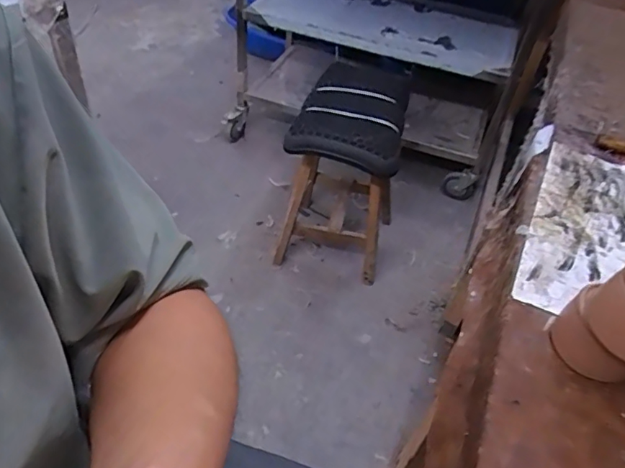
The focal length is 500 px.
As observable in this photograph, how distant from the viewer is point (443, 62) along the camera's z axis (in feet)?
4.700

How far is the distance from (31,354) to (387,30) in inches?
61.41

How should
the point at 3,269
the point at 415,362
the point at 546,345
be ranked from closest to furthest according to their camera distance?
the point at 3,269 < the point at 546,345 < the point at 415,362

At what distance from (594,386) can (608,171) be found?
1.064 ft

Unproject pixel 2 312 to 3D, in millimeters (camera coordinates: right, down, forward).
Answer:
(-128, 33, 209)

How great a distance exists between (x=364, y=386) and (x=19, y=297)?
103.1 cm

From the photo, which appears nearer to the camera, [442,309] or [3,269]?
[3,269]

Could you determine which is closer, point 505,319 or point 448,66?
point 505,319

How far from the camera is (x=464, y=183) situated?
5.378 feet

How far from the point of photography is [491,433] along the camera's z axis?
14.74 inches

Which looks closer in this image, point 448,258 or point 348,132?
point 348,132

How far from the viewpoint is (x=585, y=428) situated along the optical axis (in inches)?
14.94

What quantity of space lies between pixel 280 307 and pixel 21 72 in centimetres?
114.0

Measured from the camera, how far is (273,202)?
1661mm

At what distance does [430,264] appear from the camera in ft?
4.875

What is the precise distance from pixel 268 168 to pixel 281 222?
312mm

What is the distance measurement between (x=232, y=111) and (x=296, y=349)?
0.984m

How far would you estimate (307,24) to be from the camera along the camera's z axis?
1.609 meters

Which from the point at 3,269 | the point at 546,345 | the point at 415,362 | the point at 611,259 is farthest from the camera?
the point at 415,362

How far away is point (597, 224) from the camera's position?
1.808ft

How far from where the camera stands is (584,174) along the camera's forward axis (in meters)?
0.613

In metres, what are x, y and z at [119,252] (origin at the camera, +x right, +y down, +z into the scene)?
(-0.098, 0.010, 0.256)

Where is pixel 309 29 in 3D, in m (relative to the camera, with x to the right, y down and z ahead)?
(-0.008, -0.635, 1.562)
